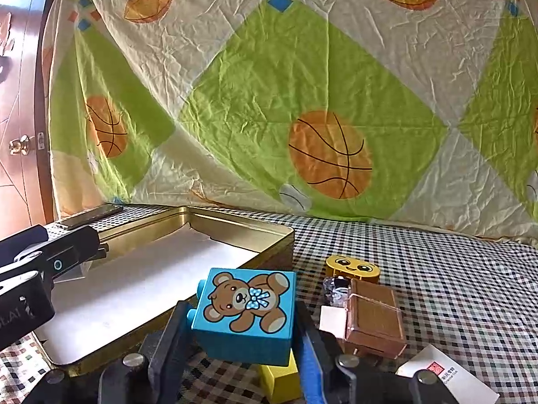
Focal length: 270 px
To fit around the bear block seen at (241, 319), the fingers should spread 4 centimeters.
For the yellow block seen at (278, 381) versus the bear block seen at (241, 319), closer to the camera is the bear block.
The yellow block seen at (278, 381) lies at a distance from the bear block seen at (241, 319) of about 8 centimeters.
